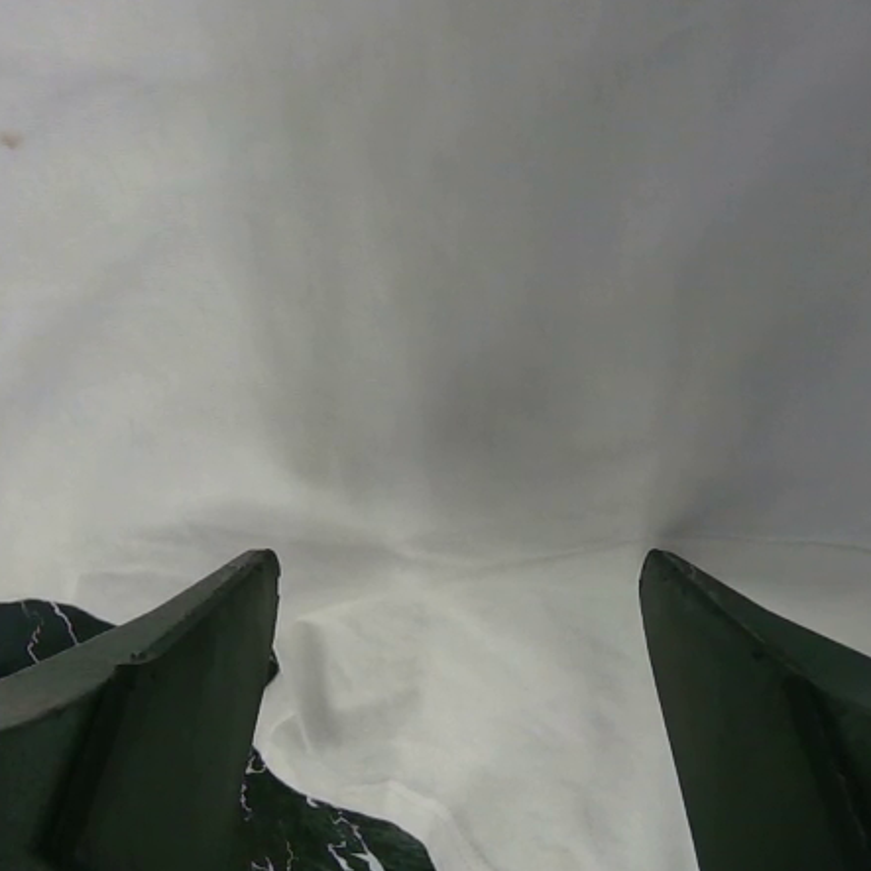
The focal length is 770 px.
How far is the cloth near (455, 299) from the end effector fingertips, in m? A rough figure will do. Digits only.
0.05

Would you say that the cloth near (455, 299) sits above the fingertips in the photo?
yes

